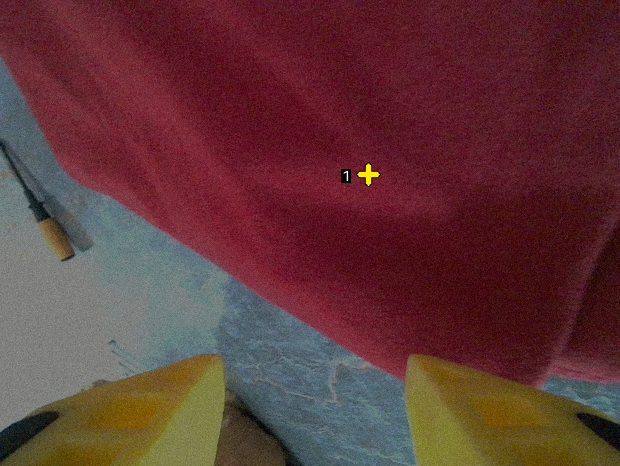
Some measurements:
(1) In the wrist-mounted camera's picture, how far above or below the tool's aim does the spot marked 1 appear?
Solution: up 3.3 centimeters
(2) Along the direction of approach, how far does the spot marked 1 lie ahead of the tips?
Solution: 5.4 centimeters
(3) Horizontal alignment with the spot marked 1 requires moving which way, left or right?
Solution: right
